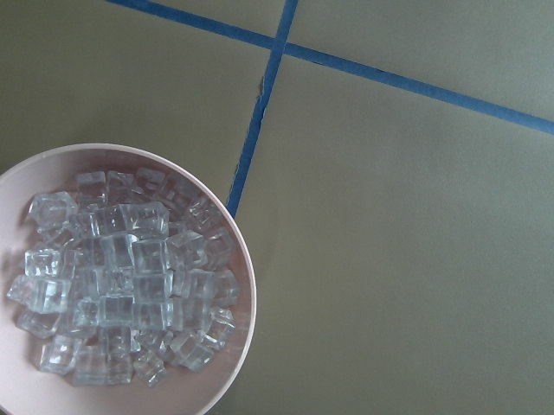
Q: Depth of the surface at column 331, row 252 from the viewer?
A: 35.5 centimetres
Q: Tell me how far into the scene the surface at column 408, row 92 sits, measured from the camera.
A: 34.4 centimetres
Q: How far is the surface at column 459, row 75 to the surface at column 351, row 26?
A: 10.2 centimetres
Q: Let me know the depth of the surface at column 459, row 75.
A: 34.2 centimetres
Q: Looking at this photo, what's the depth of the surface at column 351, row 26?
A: 34.0 centimetres
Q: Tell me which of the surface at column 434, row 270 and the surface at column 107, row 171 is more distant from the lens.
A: The surface at column 434, row 270
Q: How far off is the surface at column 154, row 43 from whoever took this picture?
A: 34.2 centimetres
